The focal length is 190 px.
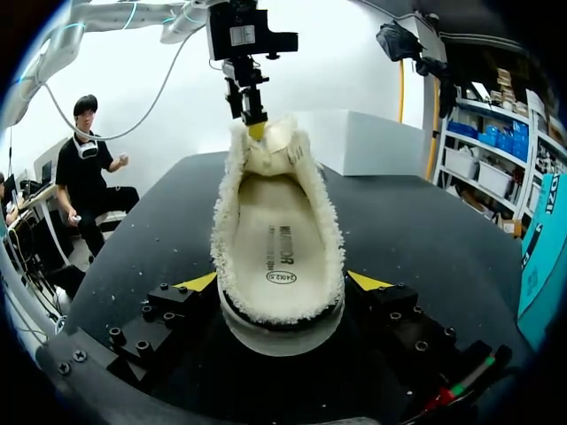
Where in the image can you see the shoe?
(232, 220)

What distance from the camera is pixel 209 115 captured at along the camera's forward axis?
3.786 feet

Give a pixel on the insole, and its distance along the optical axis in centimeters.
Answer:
[283,235], 14.3 centimeters

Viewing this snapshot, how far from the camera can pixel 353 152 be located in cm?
36.9

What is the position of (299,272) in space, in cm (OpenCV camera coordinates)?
(0.9, 3.6, 10.5)

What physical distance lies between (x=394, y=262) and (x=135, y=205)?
368mm

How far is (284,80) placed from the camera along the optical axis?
3.928 feet

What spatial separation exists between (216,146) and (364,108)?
1.29 m

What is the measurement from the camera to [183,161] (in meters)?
0.52

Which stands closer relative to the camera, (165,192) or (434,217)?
(434,217)

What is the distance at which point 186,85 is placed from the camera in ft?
3.26

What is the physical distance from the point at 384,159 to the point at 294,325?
43.9cm

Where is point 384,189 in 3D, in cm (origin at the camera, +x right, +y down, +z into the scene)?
(19.3, -4.2, 32.7)

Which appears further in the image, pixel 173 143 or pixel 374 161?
pixel 173 143

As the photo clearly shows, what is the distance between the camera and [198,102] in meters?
1.08

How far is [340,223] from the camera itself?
0.21 meters

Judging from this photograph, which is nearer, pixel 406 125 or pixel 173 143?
pixel 406 125

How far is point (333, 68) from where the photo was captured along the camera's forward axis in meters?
1.18

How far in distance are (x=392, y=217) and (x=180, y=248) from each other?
0.857 feet
